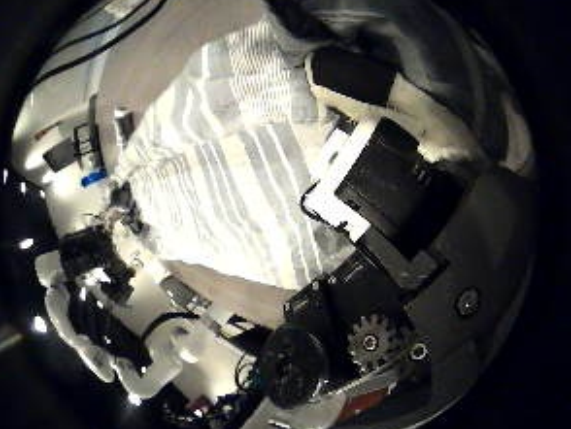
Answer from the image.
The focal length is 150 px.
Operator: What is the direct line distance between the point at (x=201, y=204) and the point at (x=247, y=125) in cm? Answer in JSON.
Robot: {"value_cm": 11.7}
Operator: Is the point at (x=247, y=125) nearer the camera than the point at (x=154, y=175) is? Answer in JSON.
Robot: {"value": true}
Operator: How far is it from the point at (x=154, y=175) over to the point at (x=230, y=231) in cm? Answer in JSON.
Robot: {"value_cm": 16.7}
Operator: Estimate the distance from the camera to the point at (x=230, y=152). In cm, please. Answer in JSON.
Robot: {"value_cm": 11.8}
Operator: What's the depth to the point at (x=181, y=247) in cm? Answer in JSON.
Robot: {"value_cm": 24.9}
